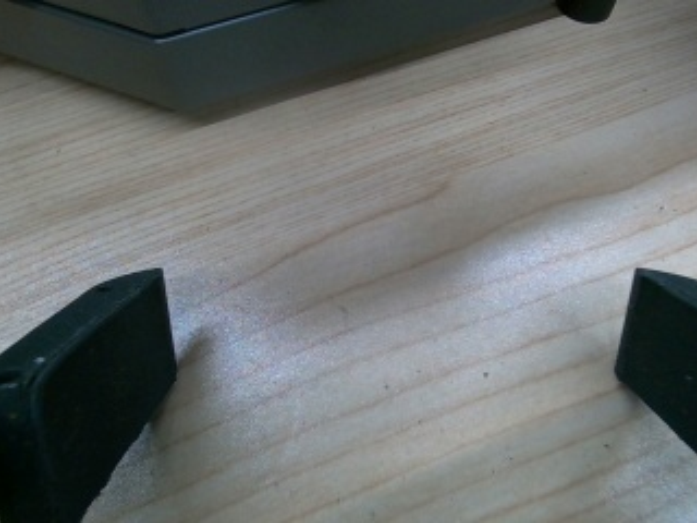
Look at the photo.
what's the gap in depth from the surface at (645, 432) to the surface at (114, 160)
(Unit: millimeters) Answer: around 30 millimeters
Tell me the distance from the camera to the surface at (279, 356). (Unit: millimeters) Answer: around 99 millimeters
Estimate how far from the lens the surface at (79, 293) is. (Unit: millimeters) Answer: around 105 millimeters
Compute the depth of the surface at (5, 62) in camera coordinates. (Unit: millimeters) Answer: around 138 millimeters
